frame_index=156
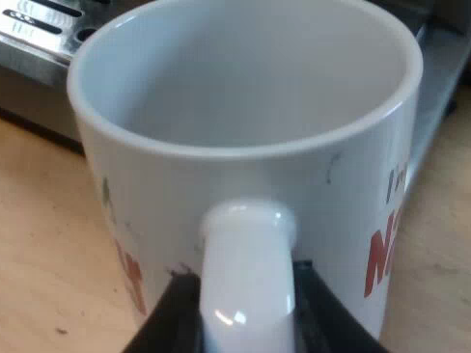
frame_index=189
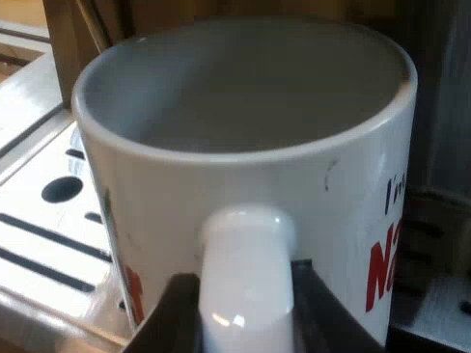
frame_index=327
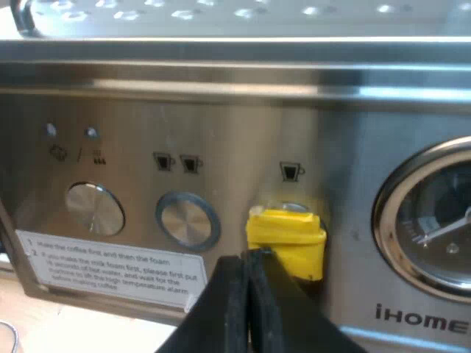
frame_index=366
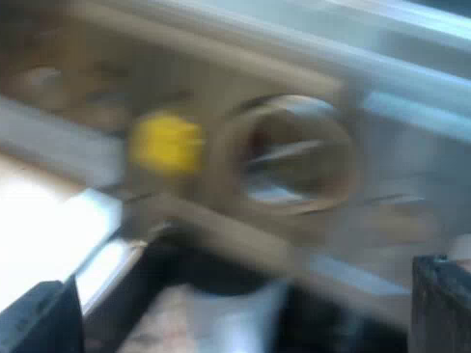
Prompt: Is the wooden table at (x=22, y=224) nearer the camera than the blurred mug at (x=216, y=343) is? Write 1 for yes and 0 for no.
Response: 0

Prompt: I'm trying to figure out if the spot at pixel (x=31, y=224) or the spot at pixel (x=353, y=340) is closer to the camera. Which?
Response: Looks like the spot at pixel (x=353, y=340).

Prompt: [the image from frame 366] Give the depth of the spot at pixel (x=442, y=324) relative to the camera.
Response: Close to 4.0 in.

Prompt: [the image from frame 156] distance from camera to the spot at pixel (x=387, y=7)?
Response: Roughly 11.6 in.

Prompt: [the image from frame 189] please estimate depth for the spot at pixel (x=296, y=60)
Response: Its depth is about 7.1 in.

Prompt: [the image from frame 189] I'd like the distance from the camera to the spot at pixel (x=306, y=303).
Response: 3.7 in, roughly.

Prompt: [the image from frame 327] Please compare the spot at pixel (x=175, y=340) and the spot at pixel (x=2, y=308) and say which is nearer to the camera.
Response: The closer one is the spot at pixel (x=175, y=340).

